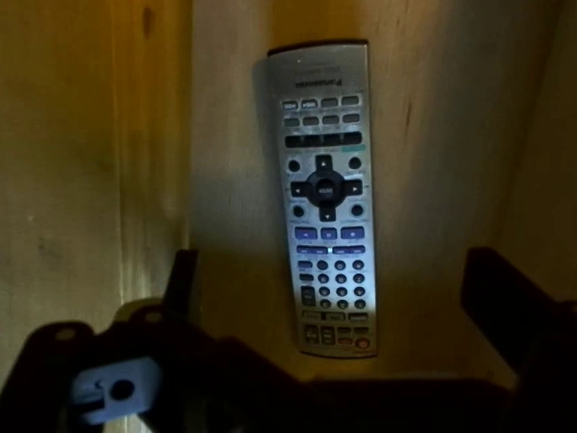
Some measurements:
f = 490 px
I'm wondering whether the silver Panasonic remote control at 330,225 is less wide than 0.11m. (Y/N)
Y

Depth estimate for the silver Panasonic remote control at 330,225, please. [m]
Approximately 0.276m.

